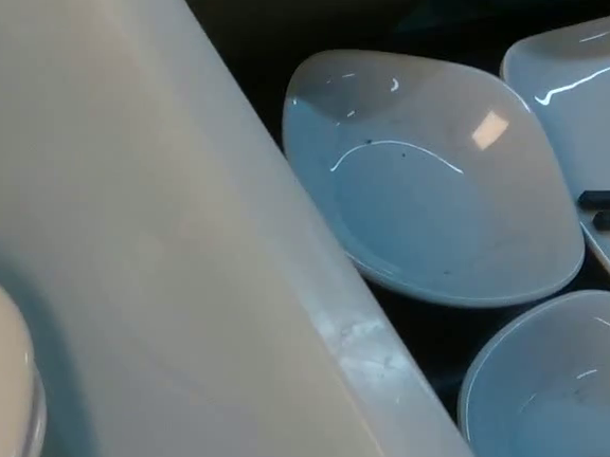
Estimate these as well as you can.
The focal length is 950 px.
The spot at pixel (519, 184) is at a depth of 42.4 centimetres.
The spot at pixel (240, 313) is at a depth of 20.1 centimetres.
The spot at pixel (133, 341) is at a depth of 24.5 centimetres.
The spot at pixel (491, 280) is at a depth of 39.1 centimetres.
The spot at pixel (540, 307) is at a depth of 37.5 centimetres.
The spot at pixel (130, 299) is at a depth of 24.1 centimetres.
